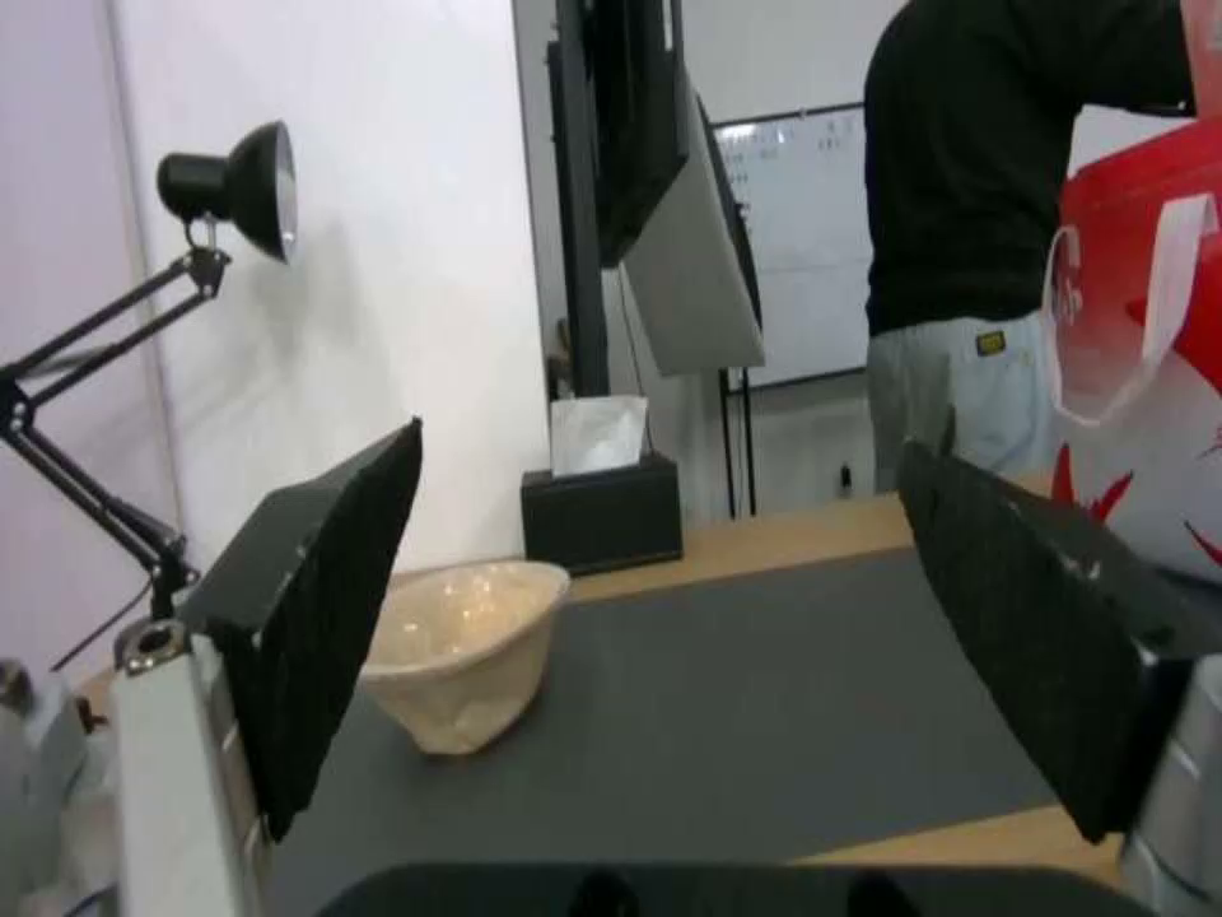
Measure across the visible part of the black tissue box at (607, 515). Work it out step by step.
Physical size ≈ 19.3 cm
Endpoints: (524, 528), (678, 505)
Size in pixels = √((678 - 524)² + (528 - 505)²) = 156 px
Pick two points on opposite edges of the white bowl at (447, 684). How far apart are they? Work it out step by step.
Physical size ≈ 15.5 cm
Endpoints: (427, 752), (485, 564)
Size in pixels = √((485 - 427)² + (752 - 564)²) = 197 px
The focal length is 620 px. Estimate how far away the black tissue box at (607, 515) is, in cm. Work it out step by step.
Distance from the camera = focal length · physical size / size in pixels = 620 · 19.3 / 156 = 76.7 cm
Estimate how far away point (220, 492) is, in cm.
90.0
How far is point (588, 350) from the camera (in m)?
1.049
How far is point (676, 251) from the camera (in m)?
2.003
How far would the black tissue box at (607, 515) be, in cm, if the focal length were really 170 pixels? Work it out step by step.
Distance from the camera = focal length · physical size / size in pixels = 170 · 19.3 / 156 = 21.0 cm
